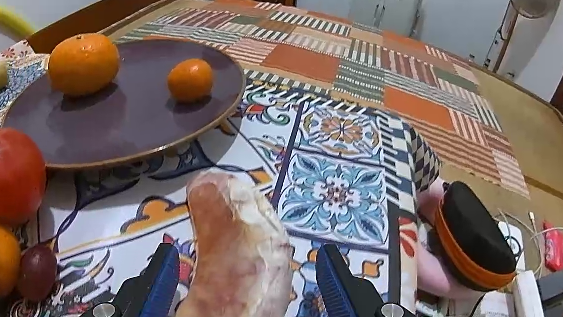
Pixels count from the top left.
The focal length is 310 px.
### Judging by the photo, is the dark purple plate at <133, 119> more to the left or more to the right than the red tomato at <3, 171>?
Right.

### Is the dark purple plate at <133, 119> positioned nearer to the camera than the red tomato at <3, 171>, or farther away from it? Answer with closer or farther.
Farther.

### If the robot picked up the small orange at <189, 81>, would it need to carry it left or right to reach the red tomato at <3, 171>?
Left.

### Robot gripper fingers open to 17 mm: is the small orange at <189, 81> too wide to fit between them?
Yes.

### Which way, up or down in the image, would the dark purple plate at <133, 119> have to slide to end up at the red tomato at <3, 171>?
Down.

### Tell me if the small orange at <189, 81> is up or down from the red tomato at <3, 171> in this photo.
Up.

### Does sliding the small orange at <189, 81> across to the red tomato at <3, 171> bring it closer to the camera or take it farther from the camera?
Closer.

